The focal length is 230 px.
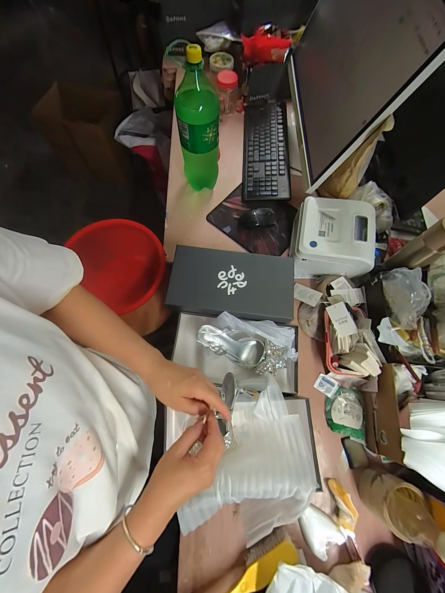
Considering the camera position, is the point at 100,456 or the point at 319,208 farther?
the point at 319,208

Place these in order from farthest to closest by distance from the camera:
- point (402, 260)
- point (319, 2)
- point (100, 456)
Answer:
point (319, 2)
point (402, 260)
point (100, 456)

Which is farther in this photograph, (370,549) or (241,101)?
(241,101)

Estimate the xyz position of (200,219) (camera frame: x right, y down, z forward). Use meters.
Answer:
(-0.070, -0.242, 0.716)

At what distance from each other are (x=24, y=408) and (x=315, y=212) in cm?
64.0

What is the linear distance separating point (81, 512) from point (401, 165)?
102.9 cm

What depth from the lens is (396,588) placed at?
41.1 centimetres

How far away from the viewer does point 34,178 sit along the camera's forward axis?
159.4cm

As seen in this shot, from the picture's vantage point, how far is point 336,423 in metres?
0.519

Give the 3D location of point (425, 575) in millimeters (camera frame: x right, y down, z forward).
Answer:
(373, 512, 418)

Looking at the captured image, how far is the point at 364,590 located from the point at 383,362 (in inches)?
16.71

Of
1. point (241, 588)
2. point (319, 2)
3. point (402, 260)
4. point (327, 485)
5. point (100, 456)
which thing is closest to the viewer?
point (100, 456)

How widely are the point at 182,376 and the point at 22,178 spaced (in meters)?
2.094

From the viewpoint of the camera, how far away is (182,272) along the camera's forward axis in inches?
21.47

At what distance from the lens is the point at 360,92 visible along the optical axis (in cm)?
66.4

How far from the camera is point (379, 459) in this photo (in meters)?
0.508

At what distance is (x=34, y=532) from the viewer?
0.180 m

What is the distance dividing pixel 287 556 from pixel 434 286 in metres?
0.632

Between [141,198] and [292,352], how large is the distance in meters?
1.387

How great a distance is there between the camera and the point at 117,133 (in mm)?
1099

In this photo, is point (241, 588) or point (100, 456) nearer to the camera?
point (100, 456)

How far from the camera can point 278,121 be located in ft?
2.733

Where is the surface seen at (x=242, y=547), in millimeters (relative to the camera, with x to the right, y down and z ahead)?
(40, 501, 454)
